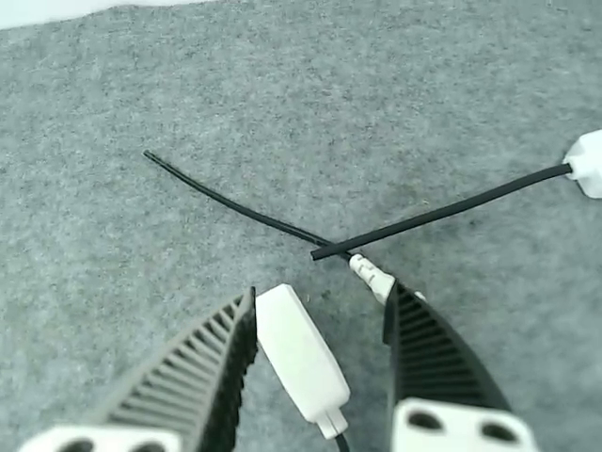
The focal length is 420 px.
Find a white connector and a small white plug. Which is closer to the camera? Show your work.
White connector: at (304, 363), depth ≈ 15.6 cm
Small white plug: at (584, 157), depth ≈ 20.4 cm
Depths: 15.6 < 20.4
Closer: white connector
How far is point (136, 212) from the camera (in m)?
0.222
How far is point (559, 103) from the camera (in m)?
0.240
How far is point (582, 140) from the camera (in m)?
0.206
